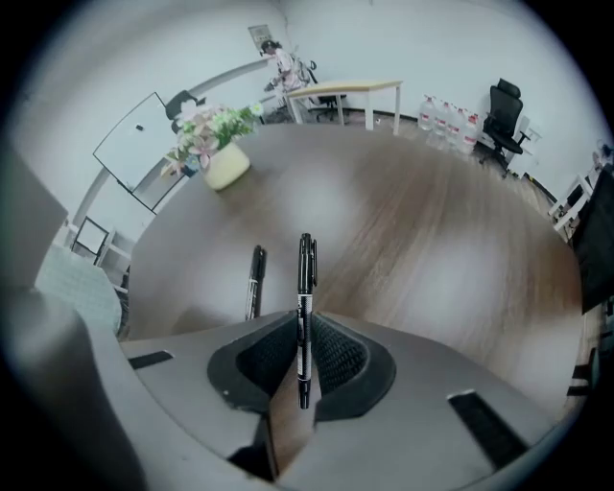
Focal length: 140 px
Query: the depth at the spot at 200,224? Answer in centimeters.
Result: ~28.1 centimeters.
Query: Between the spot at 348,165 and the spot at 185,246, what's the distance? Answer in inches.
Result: ~14.7 inches.
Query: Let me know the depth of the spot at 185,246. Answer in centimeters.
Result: ~26.2 centimeters.
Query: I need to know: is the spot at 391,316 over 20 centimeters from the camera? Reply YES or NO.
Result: NO.
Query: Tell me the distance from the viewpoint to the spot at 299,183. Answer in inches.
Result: ~10.0 inches.
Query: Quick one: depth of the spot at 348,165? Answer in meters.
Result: ~0.245 meters.
